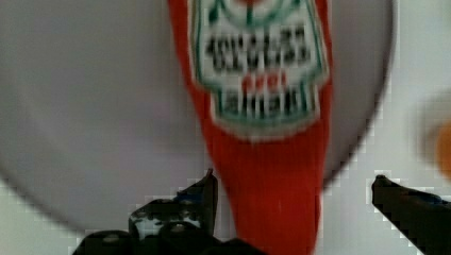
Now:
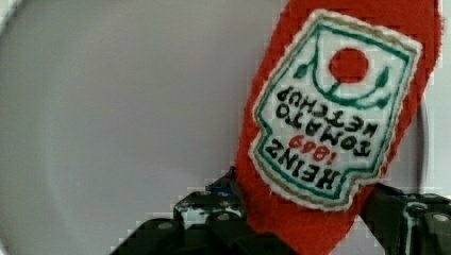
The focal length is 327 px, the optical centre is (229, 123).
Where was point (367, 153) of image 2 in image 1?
moved
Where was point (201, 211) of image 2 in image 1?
moved
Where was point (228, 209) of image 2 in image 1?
on the gripper
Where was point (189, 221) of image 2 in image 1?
moved
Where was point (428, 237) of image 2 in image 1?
on the gripper
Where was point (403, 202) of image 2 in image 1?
on the gripper
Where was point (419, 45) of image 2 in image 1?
out of view
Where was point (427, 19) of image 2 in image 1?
out of view
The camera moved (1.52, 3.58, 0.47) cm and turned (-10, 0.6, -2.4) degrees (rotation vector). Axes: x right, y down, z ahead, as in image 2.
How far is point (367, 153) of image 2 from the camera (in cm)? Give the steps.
In image 1: it moved, so can't triangulate
Estimated depth ≈ 12.9 cm
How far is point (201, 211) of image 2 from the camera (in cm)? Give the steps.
In image 1: it moved, so can't triangulate
Estimated depth ≈ 11.5 cm
